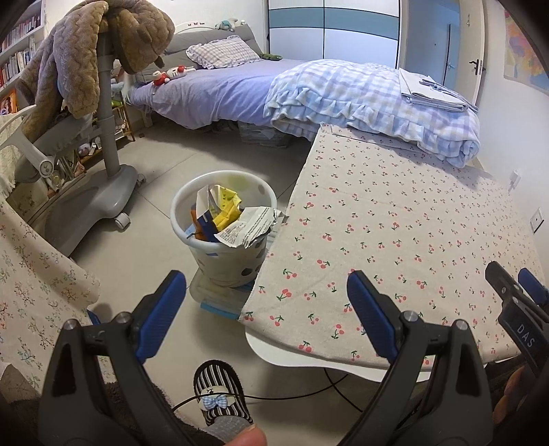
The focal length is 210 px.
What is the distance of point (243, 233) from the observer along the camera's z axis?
11.69 inches

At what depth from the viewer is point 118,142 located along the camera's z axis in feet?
4.460

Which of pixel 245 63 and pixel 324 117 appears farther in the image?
pixel 245 63

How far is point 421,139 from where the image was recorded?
406 millimetres

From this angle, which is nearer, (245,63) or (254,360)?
(254,360)

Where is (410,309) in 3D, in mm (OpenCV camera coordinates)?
(182, 118, 202)

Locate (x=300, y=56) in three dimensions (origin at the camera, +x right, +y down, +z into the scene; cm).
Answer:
(43.8, -202.0, 209.1)

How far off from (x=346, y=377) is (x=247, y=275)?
1.220 feet

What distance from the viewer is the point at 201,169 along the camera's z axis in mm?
982

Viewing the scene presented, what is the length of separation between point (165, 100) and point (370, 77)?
1.127m

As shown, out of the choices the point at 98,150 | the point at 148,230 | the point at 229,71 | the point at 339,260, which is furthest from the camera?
the point at 98,150

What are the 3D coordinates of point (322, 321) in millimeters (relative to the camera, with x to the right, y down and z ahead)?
(61, 116, 205)

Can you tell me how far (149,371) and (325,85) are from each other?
3.108ft

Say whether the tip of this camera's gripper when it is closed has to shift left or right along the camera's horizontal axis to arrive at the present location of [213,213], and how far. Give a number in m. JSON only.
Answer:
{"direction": "left", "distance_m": 0.079}

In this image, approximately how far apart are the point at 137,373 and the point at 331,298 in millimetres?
223

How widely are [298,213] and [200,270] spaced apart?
0.274 meters

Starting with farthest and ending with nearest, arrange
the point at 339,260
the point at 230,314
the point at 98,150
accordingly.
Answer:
the point at 98,150
the point at 230,314
the point at 339,260

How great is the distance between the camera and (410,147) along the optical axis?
0.472m

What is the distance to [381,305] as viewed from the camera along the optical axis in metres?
0.075

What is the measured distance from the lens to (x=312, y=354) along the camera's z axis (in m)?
0.178

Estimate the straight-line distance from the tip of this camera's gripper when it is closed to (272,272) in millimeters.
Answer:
128

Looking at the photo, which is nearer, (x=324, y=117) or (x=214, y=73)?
(x=324, y=117)

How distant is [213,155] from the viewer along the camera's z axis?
1.069 meters

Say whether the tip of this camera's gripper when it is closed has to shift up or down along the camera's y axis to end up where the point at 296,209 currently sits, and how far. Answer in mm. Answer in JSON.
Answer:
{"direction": "up", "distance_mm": 46}

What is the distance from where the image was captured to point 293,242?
11.29 inches

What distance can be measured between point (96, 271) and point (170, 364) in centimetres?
45.8

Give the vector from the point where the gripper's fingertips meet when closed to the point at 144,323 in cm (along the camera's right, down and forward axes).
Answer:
(-4.7, 0.7, -6.7)
